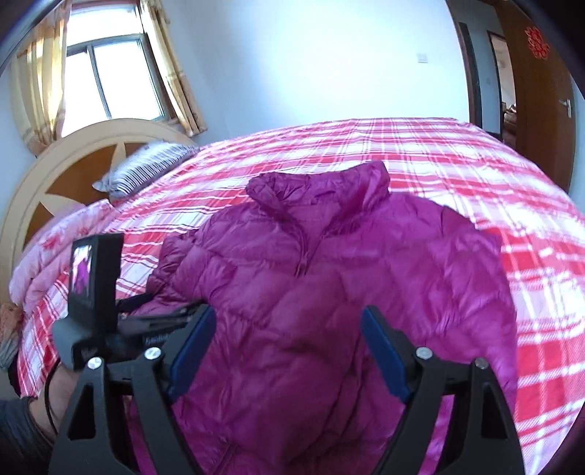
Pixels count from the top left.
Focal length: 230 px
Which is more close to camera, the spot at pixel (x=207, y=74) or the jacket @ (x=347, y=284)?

jacket @ (x=347, y=284)

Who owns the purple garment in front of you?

I can't tell who owns it from the photo.

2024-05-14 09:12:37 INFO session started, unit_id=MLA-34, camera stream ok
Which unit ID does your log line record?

The log line records the unit ID MLA-34.

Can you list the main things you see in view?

Purple garment, bed, striped bedspread, pillow, curtains, window, gripper

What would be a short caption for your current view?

Gripper over a crumpled garment on a bed

